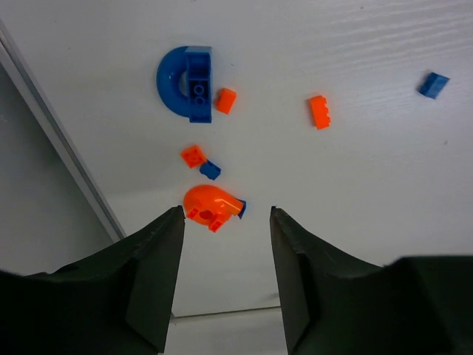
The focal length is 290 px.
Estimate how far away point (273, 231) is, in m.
0.14
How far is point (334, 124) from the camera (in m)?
0.23
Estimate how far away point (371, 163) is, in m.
0.25
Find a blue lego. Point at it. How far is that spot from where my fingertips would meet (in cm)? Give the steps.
Where the fingertips would meet: pixel (226, 214), depth ~ 14.9 cm
Blue lego: pixel (436, 81), depth ~ 20.4 cm
Ahead = object depth - fingertip depth = 20.4 - 14.9 = 5.5 cm
Right of the fingertips ~ 14.7 cm
Down from the fingertips ~ -8.7 cm
Straight-line distance = sqrt(ahead**2 + right**2 + down**2) = sqrt(5.5**2 + 14.7**2 + (-8.7)**2) = 17.9 cm
